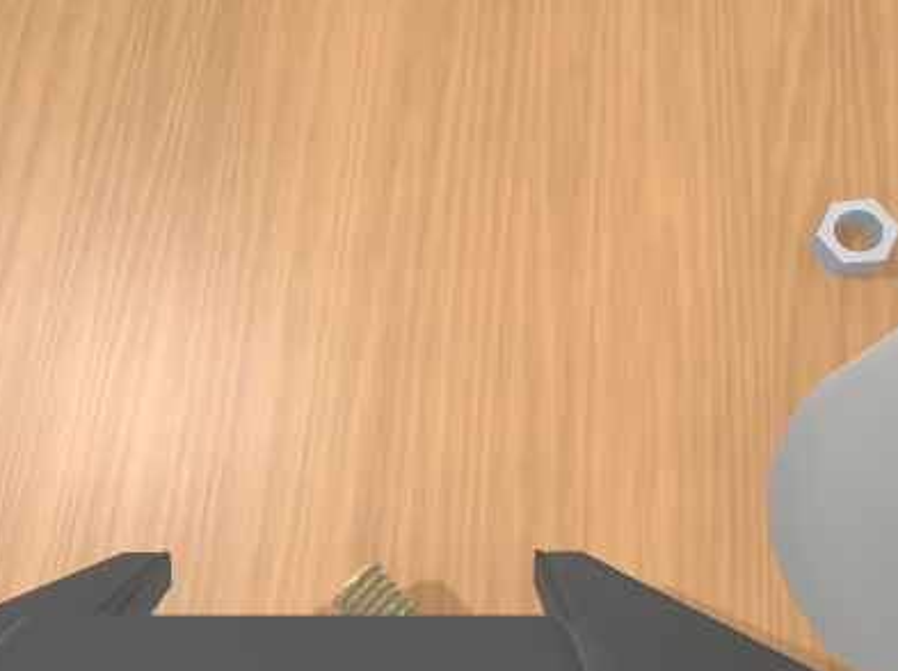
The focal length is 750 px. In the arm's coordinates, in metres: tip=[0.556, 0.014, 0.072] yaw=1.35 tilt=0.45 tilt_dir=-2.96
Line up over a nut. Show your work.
Nut: at (864, 222)
Where the gripper would land: (364, 566)
Error right in the image ≈ 0.098 m
Error up in the image ≈ 0.065 m
Image right, in the arm's axes = (cos(yaw), sin(yaw)) = (cos(1.35), sin(1.35)) = (0.219, 0.976)
Image up, in the arm's axes = (-sin(yaw), cos(yaw)) = (-0.976, 0.219)
Move = error right × image right + error up × image up = 0.098 × (0.219, 0.976) + 0.065 × (-0.976, 0.219) = (-0.042, 0.110) m
Target = tip + move = (0.556, 0.014) + (-0.042, 0.110) = (0.514, 0.124) m
Length of the move = √((-0.042)² + 0.110²) = 0.118 m
Lined up before moving (within 0.02 m)? 0.118 ≥ 0.02, so no
